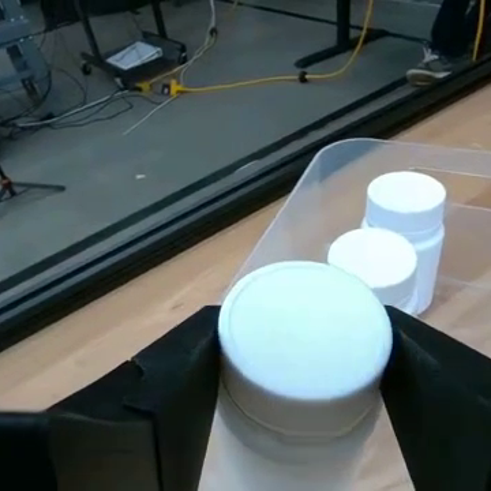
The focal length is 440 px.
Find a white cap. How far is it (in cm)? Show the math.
Location: (304, 325)
Edge pixels: (305, 262), (305, 437)
Size in pixels = 437 − 262 = 175 px
Physical size ≈ 3.9 cm
Depth = focal length × physical size ÷ size in pixels = 440 × 3.9 ÷ 175 = 9.8 cm
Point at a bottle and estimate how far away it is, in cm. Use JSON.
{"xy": [404, 212], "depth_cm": 20.8}
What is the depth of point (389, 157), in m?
0.236
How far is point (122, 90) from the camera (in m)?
2.892
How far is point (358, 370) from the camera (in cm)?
8.8
